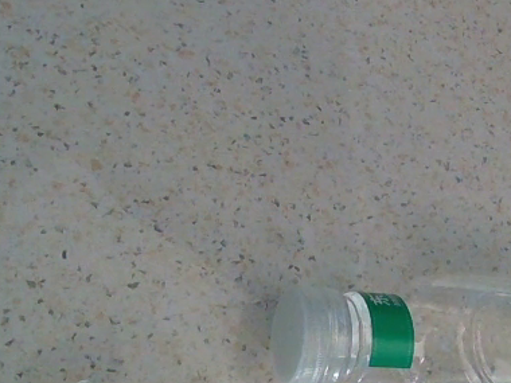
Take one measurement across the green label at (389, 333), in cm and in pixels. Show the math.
True span ~ 2.9 cm
Opposite edges: (385, 294), (394, 367)
Apparent span = sqrt((394 - 385)**2 + (367 - 294)**2) = 74 px
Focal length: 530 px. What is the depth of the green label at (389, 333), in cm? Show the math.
Distance = focal length * true span / apparent span = 530 * 2.9 / 74 = 20.8 cm
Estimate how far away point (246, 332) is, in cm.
22.7
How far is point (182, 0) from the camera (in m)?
0.252
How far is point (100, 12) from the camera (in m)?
0.234
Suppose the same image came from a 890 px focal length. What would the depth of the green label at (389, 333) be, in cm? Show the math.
Distance = focal length * true span / apparent span = 890 * 2.9 / 74 = 34.9 cm
